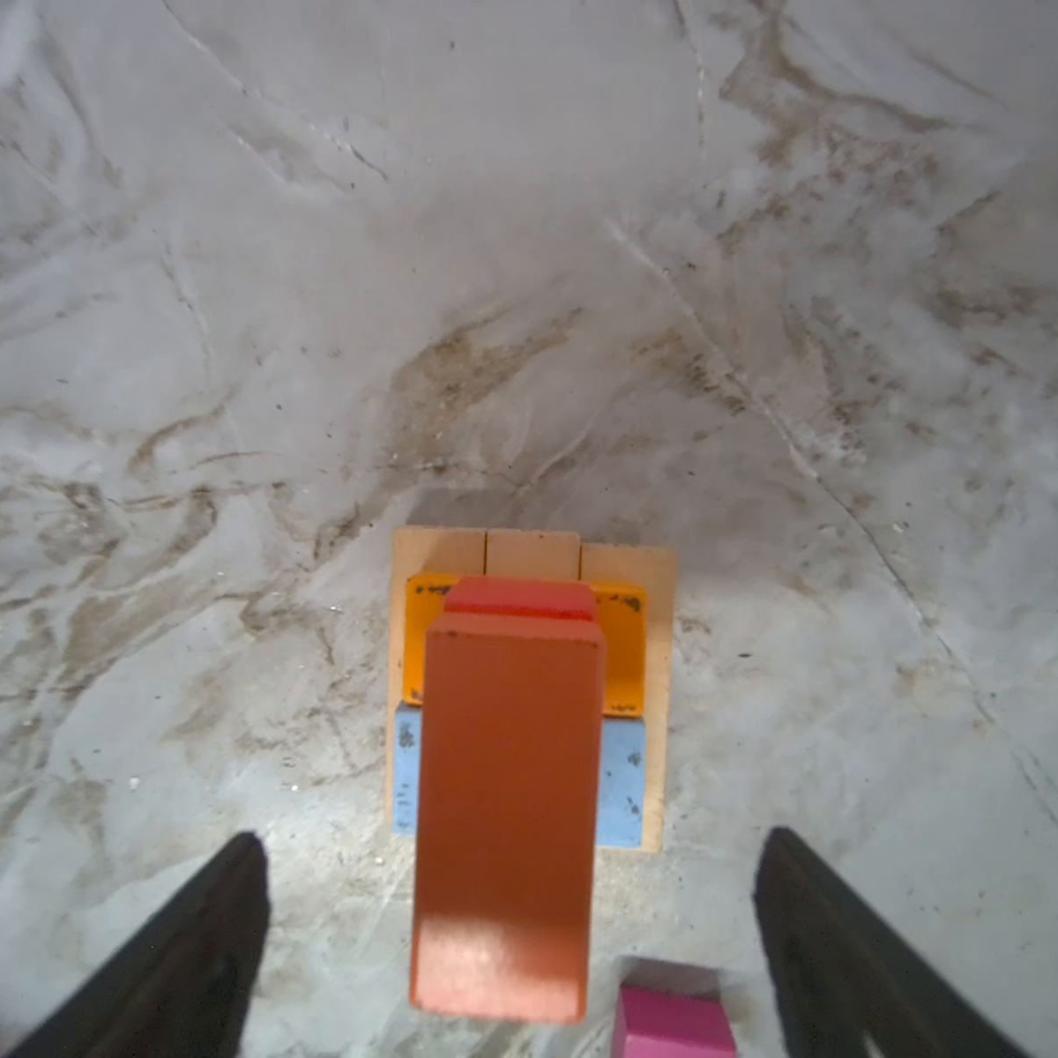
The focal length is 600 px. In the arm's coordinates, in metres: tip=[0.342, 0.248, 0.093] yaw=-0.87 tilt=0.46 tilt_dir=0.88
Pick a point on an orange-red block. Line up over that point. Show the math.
Orange-red block: pixel (506, 806)
Going straight down, the gripper lands at: (508, 863)
Error right in the picture: about 0.000 m
Error up in the picture: about 0.009 m
Picture right, in the arm's axes = (cos(yaw), sin(yaw)) = (cos(-0.87), sin(-0.87)) = (0.645, -0.764)
Picture up, in the arm's axes = (-sin(yaw), cos(yaw)) = (0.764, 0.645)
Move = error right * picture right + error up * picture up = 0.000 * (0.645, -0.764) + 0.009 * (0.764, 0.645) = (0.007, 0.006) m
Target = tip + move = (0.342, 0.248) + (0.007, 0.006) = (0.349, 0.254) m
Distance to move = sqrt(0.007^2 + 0.006^2) = 0.009 m
Lined up already (within 0.02 m)? 0.009 < 0.02, so yes
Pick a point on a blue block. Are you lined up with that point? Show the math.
Blue block: pixel (623, 793)
Going straight down, the gripper lands at: (508, 863)
Error right in the picture: about 0.023 m
Error up in the picture: about -0.010 m (as if seen from straight overhead; perspective puts the point's pixel above the landing spot)
Picture right, in the arm's axes = (cos(yaw), sin(yaw)) = (cos(-0.87), sin(-0.87)) = (0.645, -0.764)
Picture up, in the arm's axes = (-sin(yaw), cos(yaw)) = (0.764, 0.645)
Move = error right * picture right + error up * picture up = 0.023 * (0.645, -0.764) + (-0.010) * (0.764, 0.645) = (0.007, -0.024) m
Target = tip + move = (0.342, 0.248) + (0.007, -0.024) = (0.349, 0.224) m
Distance to move = sqrt(0.007^2 + (-0.024)^2) = 0.025 m
Lined up (within 0.02 m)? 0.025 >= 0.02, so no
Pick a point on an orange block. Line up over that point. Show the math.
Orange block: pixel (623, 653)
Going straight down, the gripper lands at: (508, 863)
Error right in the picture: about 0.023 m
Error up in the picture: about 0.021 m
Picture right, in the arm's axes = (cos(yaw), sin(yaw)) = (cos(-0.87), sin(-0.87)) = (0.645, -0.764)
Picture up, in the arm's axes = (-sin(yaw), cos(yaw)) = (0.764, 0.645)
Move = error right * picture right + error up * picture up = 0.023 * (0.645, -0.764) + 0.021 * (0.764, 0.645) = (0.031, -0.004) m
Target = tip + move = (0.342, 0.248) + (0.031, -0.004) = (0.373, 0.244) m
Distance to move = sqrt(0.031^2 + (-0.004)^2) = 0.031 m
Lined up already (within 0.02 m)? 0.031 >= 0.02, so no
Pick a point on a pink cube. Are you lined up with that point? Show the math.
Pink cube: pixel (675, 1021)
Going straight down, the gripper lands at: (508, 863)
Error right in the picture: about 0.039 m
Error up in the picture: about -0.078 m
Picture right, in the arm's axes = (cos(yaw), sin(yaw)) = (cos(-0.87), sin(-0.87)) = (0.645, -0.764)
Picture up, in the arm's axes = (-sin(yaw), cos(yaw)) = (0.764, 0.645)
Move = error right * picture right + error up * picture up = 0.039 * (0.645, -0.764) + (-0.078) * (0.764, 0.645) = (-0.034, -0.080) m
Target = tip + move = (0.342, 0.248) + (-0.034, -0.080) = (0.308, 0.168) m
Distance to move = sqrt((-0.034)^2 + (-0.080)^2) = 0.087 m
Lined up (within 0.02 m)? 0.087 >= 0.02, so no
